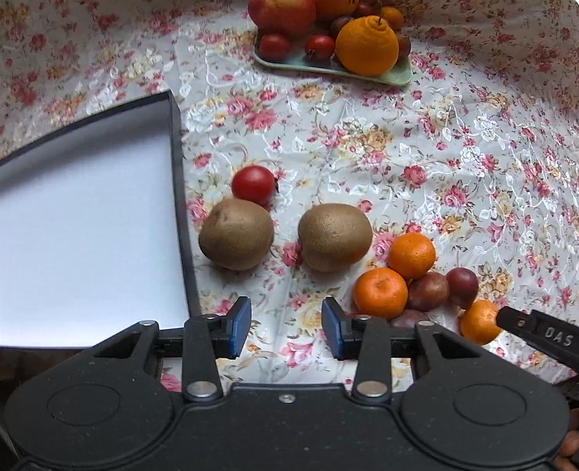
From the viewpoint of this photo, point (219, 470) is 1.5 inches away.
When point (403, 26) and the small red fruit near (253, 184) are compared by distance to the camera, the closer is the small red fruit near (253, 184).
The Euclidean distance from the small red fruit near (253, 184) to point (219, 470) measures 7.9 inches.
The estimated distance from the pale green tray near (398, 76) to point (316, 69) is 3.9 inches.
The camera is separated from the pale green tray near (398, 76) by 11.2 inches.
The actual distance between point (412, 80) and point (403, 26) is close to 4.0 inches.
